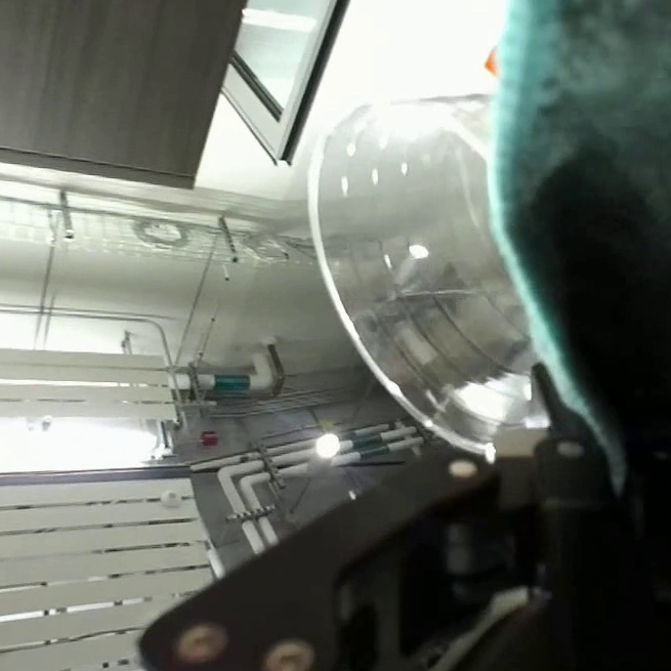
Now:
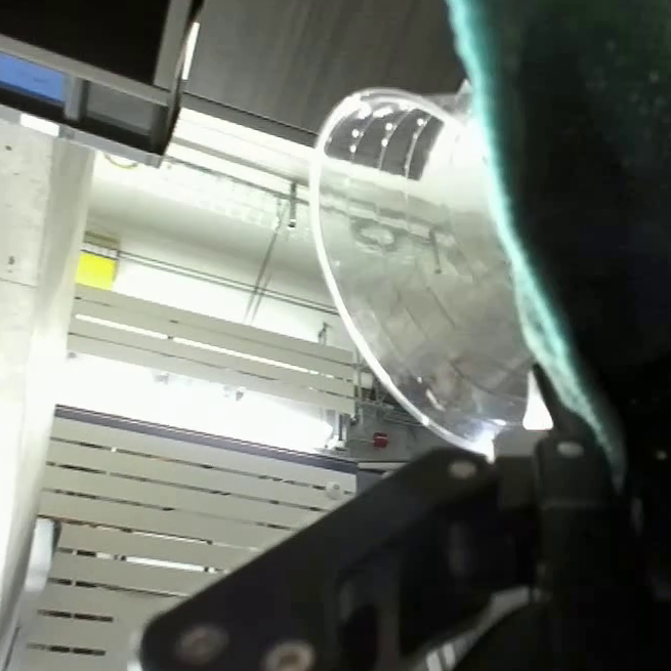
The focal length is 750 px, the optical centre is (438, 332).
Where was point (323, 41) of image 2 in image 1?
[71, 71]
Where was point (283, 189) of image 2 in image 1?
[51, 199]
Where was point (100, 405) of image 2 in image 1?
out of view
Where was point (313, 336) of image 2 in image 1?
[117, 347]
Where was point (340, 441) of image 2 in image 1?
[167, 448]
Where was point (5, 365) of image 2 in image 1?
out of view
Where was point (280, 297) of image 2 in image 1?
[71, 313]
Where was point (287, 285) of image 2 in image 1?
[77, 299]
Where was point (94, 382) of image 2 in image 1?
out of view
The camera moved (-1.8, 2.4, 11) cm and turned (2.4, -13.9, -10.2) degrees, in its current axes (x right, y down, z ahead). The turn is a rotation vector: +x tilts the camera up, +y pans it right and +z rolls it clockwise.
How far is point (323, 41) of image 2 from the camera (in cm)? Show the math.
In image 1: (71, 71)
Lens distortion: small
With the camera's turn undone = (71, 71) rotated by (-2.4, 13.9, 10.2) degrees = (322, 84)
Parallax in y = 84 - 41 = 43 px
Pixels from centre = 84 - 332 = -248 px
Depth = (focal length * move down - pixels from centre * move ahead) / parallax = (750 * 2.4 - (-248) * 11) / 43 = (1800 - (-2728)) / 43 = 4528 / 43 = 105.3 cm
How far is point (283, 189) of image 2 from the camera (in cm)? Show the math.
In image 1: (51, 199)
Lens distortion: small
With the camera's turn undone = (51, 199) rotated by (-2.4, 13.9, 10.2) degrees = (284, 196)
Parallax in y = 196 - 189 = 7 px, too small to triangulate
Estimated depth: about 451.1 cm
